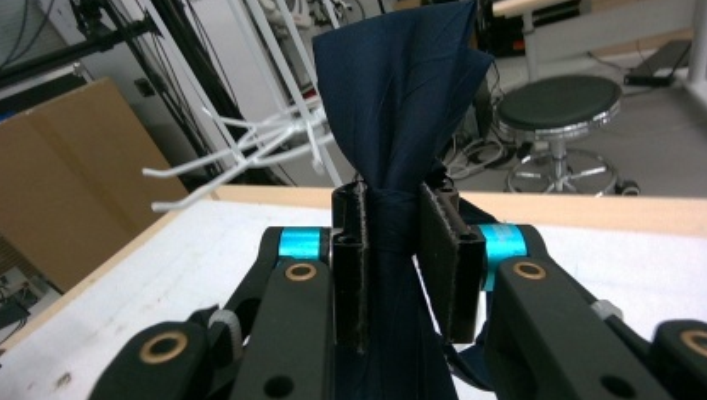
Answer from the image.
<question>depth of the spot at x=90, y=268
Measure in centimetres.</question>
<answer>Approx. 182.3 centimetres</answer>
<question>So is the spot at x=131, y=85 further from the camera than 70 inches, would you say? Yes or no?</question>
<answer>Yes</answer>
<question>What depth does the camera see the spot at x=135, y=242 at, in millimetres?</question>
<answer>Approx. 722 millimetres</answer>
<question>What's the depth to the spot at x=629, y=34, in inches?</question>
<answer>Approx. 58.0 inches</answer>
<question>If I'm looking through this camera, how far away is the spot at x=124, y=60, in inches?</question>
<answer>Approx. 80.8 inches</answer>
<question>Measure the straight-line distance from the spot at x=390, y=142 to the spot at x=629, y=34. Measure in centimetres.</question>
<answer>Approx. 187.4 centimetres</answer>
